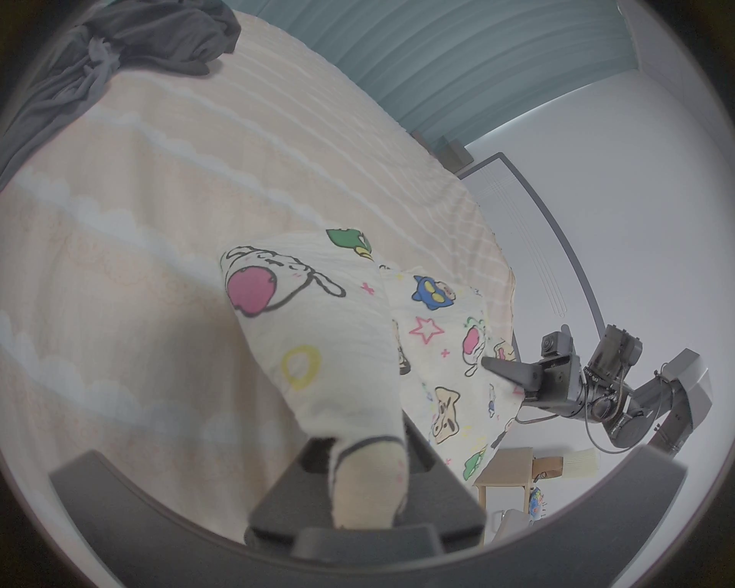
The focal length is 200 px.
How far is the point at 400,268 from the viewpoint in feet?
0.793

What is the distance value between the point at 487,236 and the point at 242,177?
807 millimetres

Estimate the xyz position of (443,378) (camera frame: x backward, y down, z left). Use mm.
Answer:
(-198, 91, -83)

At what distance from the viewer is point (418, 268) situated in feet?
0.908

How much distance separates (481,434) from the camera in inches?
7.50

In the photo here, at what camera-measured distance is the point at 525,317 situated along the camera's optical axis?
0.795 metres

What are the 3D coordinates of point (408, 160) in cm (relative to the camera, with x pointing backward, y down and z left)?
(-54.8, -41.9, -13.2)

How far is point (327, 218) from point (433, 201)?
47.6cm

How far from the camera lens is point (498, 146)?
1.065m

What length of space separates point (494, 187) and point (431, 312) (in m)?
1.320

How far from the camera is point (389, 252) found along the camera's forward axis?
0.760 ft

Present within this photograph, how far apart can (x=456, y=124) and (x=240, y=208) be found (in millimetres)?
1828

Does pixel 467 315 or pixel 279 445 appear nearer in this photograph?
pixel 279 445

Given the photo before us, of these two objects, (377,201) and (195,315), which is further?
(377,201)

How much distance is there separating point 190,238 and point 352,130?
37.9 centimetres

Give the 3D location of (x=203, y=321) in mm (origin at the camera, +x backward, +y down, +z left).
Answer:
(-75, 13, 75)

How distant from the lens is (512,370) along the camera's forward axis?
6.96 inches

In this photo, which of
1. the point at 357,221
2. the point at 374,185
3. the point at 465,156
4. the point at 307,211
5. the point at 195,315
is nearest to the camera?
the point at 195,315

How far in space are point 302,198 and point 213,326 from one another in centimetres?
12.7

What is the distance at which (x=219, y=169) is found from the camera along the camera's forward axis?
0.350 ft

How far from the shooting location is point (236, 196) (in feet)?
0.363

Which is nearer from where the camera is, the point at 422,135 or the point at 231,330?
the point at 231,330

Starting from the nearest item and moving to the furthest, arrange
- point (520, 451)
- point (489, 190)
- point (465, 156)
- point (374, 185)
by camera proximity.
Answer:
1. point (374, 185)
2. point (520, 451)
3. point (489, 190)
4. point (465, 156)
